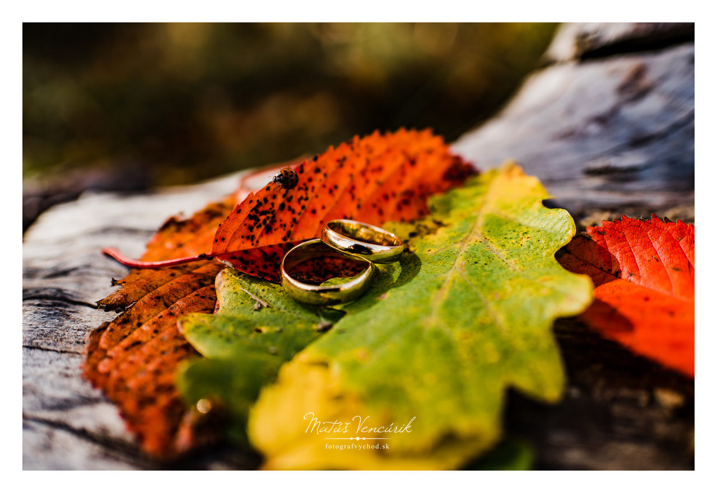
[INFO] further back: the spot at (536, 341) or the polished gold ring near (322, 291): the polished gold ring near (322, 291)
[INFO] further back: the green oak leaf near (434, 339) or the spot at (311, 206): the spot at (311, 206)
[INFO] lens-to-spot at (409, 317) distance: 116 mm
